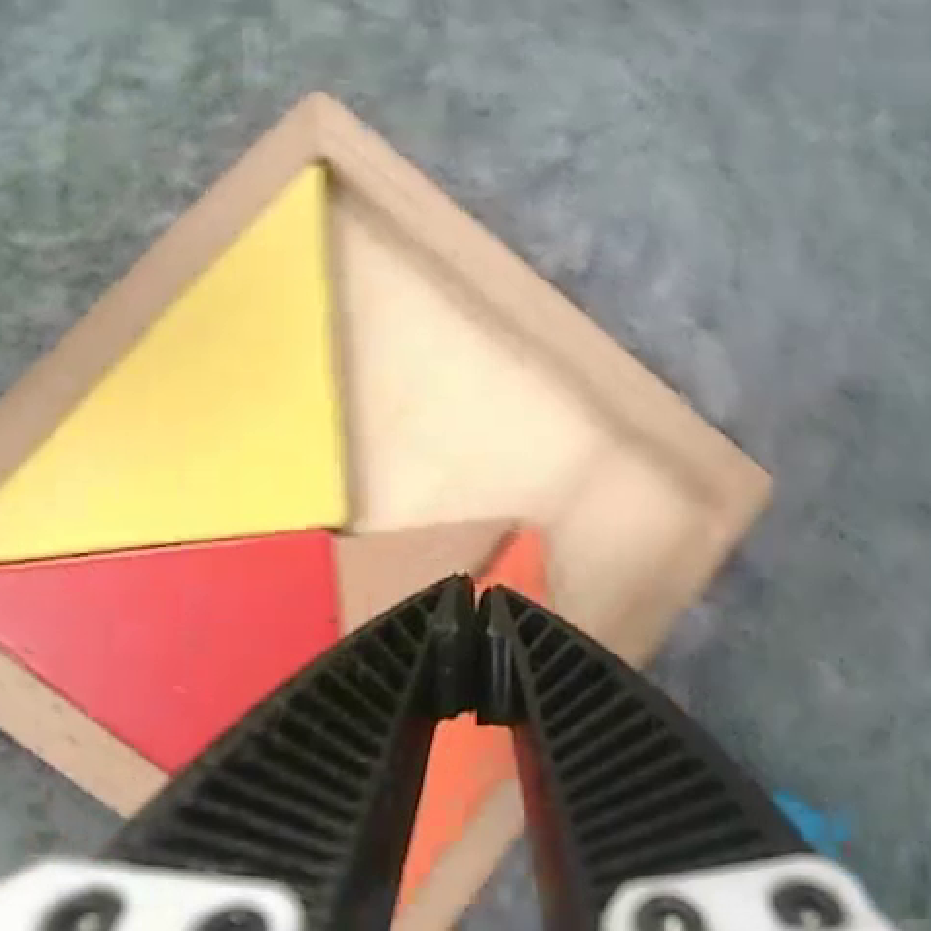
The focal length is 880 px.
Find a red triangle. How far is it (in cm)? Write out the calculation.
Location: (156, 632)
Opposite edges: (126, 552), (149, 760)
Size in the image = √((149 − 126)² + (760 − 552)²) = 209 px
Physical size ≈ 3.6 cm
Distance from the camera = focal length × physical size ÷ size in the image = 880 × 3.6 ÷ 209 = 15.2 cm
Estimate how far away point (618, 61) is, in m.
0.194
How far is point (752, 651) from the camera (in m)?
0.188
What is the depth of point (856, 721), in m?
0.191
